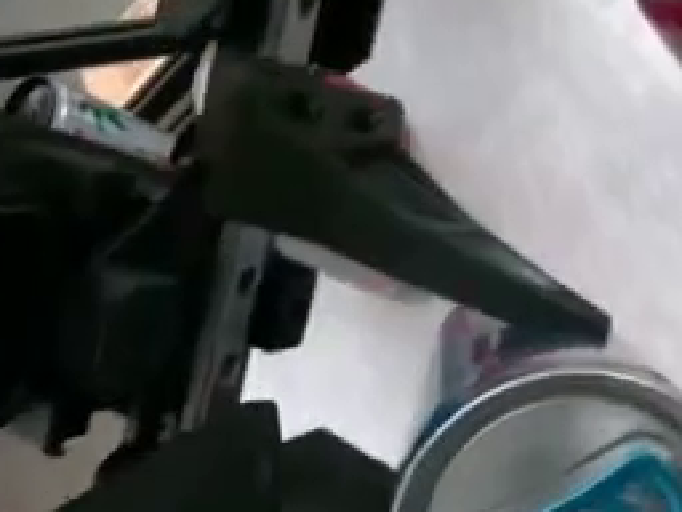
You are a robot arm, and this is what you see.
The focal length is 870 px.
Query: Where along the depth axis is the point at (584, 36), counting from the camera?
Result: 47.9 cm
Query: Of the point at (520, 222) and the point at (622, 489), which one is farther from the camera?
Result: the point at (520, 222)
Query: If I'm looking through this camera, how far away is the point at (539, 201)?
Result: 46.9 cm
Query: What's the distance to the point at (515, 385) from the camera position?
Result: 11.7 cm
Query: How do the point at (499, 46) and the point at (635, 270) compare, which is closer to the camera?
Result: the point at (635, 270)
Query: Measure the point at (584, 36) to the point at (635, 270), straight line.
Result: 14.4 cm
